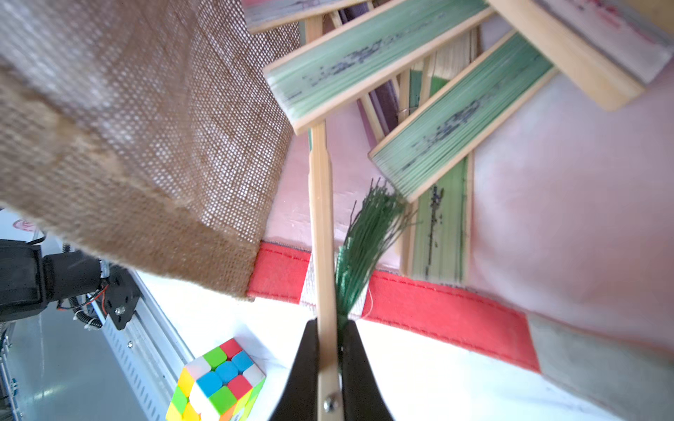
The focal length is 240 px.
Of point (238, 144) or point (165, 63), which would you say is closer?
point (165, 63)

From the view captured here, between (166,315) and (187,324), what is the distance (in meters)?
0.04

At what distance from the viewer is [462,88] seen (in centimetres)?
11.0

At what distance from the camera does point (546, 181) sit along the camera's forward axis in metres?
0.11

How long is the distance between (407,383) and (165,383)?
0.32 metres

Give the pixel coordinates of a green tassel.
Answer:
[364, 237]

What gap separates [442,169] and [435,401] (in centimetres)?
16.6

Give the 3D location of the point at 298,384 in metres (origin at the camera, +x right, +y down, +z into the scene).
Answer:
(-0.008, 0.046, 0.064)

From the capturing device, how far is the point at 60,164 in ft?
0.22

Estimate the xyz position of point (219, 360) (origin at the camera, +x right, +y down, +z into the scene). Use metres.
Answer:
(-0.108, 0.146, 0.233)

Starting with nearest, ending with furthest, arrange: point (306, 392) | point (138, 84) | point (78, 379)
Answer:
1. point (306, 392)
2. point (138, 84)
3. point (78, 379)

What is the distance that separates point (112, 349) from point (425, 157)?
0.53 meters

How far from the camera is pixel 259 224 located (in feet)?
0.48

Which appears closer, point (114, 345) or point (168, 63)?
point (168, 63)

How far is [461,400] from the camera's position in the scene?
16.7 cm

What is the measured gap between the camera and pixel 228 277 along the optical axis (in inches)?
4.87

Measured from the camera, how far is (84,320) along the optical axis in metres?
0.40

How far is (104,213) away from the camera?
0.08 m

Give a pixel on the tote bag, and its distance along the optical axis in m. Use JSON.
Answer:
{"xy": [127, 127], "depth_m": 0.080}
